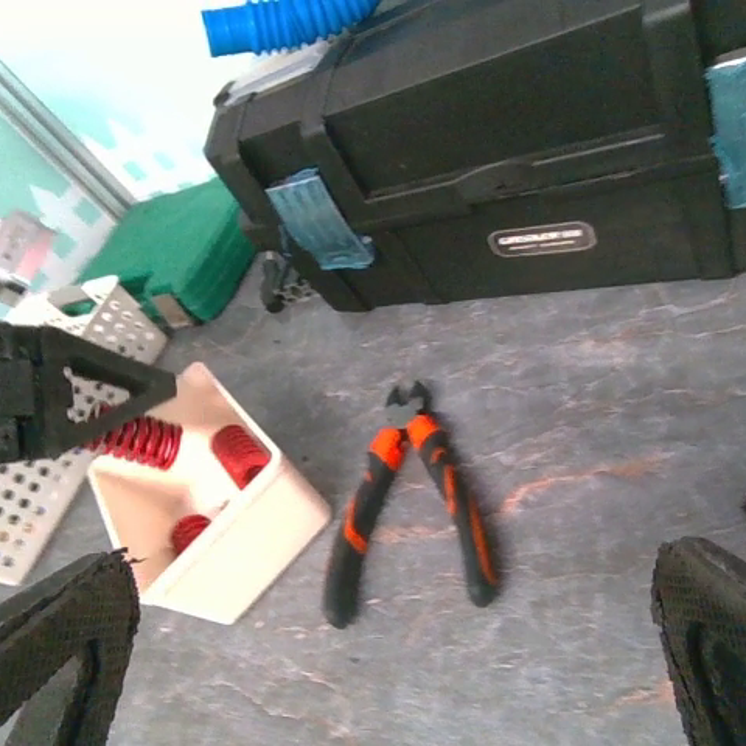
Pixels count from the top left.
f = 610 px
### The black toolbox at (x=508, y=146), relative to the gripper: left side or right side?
Right.

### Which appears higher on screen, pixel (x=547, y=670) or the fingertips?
The fingertips.

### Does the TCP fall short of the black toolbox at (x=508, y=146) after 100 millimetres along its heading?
Yes.

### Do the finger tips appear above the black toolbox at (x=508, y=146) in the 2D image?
No.

